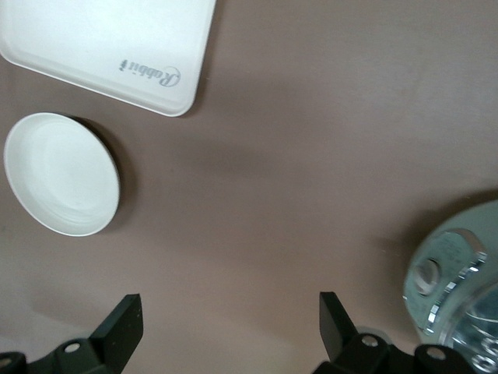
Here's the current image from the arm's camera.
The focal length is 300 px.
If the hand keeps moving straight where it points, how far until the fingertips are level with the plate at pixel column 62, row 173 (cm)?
Roughly 33.2 cm.
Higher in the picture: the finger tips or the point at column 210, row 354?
The finger tips are higher in the picture.
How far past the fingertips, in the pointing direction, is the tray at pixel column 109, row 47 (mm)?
Estimated 270 mm.
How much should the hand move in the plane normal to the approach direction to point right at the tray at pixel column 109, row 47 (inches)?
Aligning the claw with the tray at pixel column 109, row 47 in the gripper's own frame takes 7.0 in to the left and 8.7 in up.
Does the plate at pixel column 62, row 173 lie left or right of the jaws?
The plate at pixel column 62, row 173? left.
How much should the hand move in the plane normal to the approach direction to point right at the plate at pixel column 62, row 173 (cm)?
Move 29.2 cm to the left and 4.6 cm up.
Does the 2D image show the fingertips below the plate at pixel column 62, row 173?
Yes.
